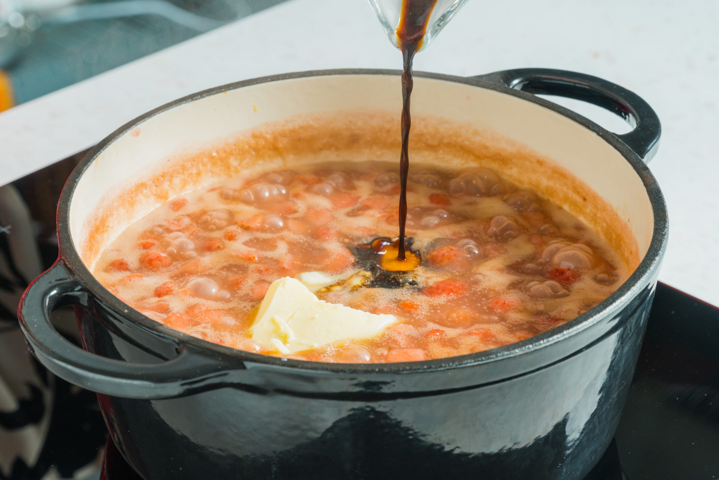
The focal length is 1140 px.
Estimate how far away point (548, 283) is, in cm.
51.7
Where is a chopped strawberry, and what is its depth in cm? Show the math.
Position in the image: (446, 288)
Edges: (422, 290), (469, 286)
Size in pixels = √((469 - 422)² + (290 - 286)²) = 47 px
Physical size ≈ 2.1 cm
Distance = focal length × physical size / size in pixels = 1140 × 2.1 / 47 = 50.9 cm
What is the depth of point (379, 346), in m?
0.473
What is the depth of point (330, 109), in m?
0.608
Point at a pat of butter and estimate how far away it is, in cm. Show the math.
Position in the image: (309, 320)
Edges: (257, 316), (394, 322)
Size in pixels = √((394 - 257)² + (322 - 316)²) = 137 px
Physical size ≈ 5.7 cm
Distance = focal length × physical size / size in pixels = 1140 × 5.7 / 137 = 47.4 cm
